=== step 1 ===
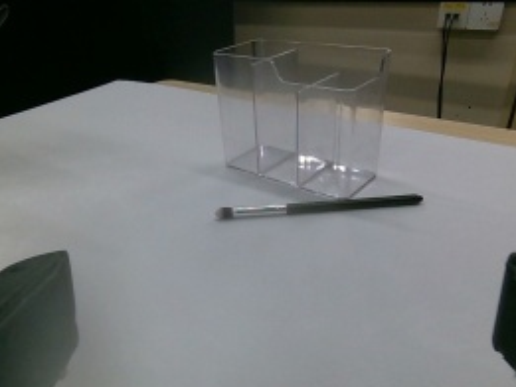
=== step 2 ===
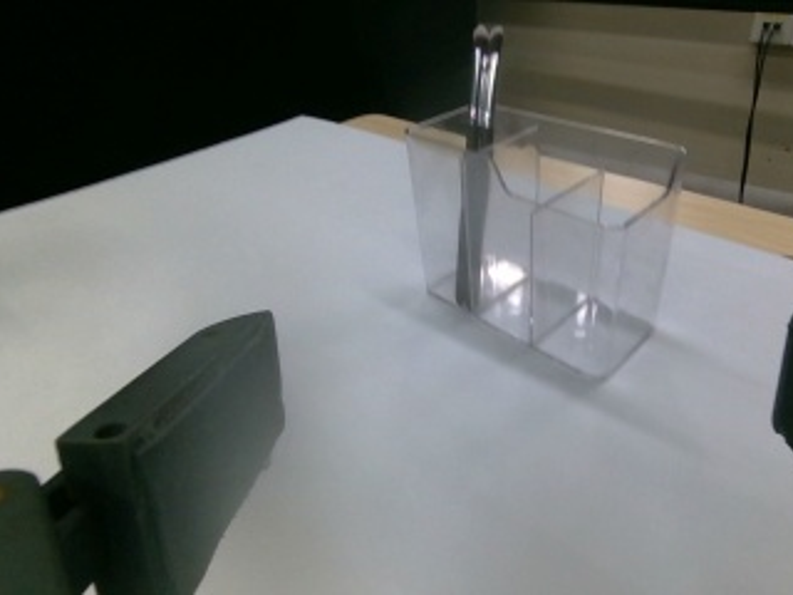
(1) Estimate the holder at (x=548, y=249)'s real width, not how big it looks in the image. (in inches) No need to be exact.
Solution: 5
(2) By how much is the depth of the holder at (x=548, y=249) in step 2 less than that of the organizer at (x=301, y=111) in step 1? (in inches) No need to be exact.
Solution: 3
